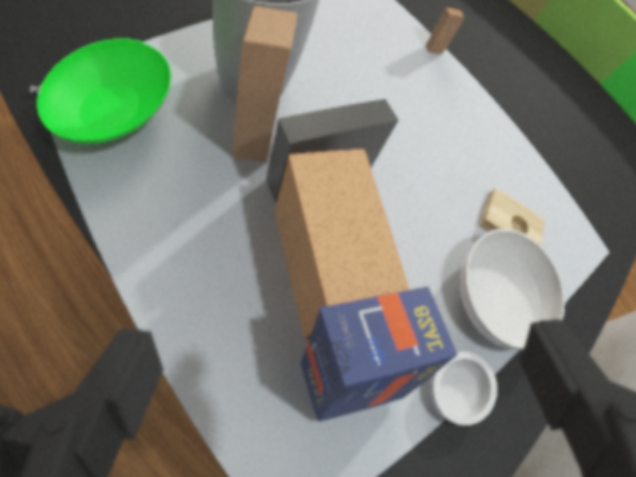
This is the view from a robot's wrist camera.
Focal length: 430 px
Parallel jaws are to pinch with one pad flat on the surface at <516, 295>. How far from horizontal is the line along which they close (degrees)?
90 deg
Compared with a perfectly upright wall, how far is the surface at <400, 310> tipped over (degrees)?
79 deg
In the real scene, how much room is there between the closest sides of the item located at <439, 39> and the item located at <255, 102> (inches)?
9 inches
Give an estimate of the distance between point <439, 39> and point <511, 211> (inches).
8 inches
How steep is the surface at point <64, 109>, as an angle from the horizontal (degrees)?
34 deg
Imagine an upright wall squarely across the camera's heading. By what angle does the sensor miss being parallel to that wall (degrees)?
63 deg
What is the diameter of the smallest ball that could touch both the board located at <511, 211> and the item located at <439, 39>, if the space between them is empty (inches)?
7 inches
